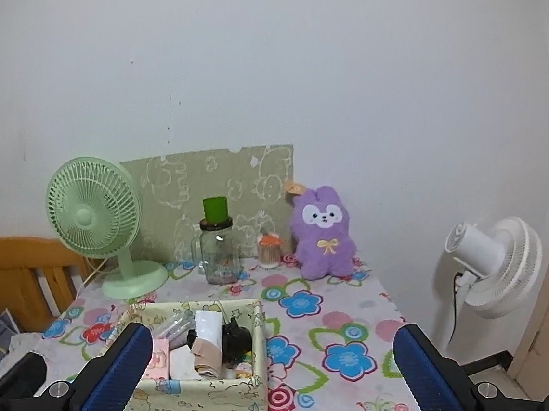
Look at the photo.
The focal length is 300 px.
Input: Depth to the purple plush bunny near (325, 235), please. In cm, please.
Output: Close to 63.5 centimetres.
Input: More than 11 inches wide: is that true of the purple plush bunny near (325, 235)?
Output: No
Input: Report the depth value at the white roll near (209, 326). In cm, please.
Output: Roughly 32.4 centimetres.
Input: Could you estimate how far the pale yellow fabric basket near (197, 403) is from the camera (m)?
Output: Looks like 0.275 metres.
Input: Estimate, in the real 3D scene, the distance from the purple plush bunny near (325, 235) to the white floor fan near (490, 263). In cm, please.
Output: About 45.0 centimetres apart.
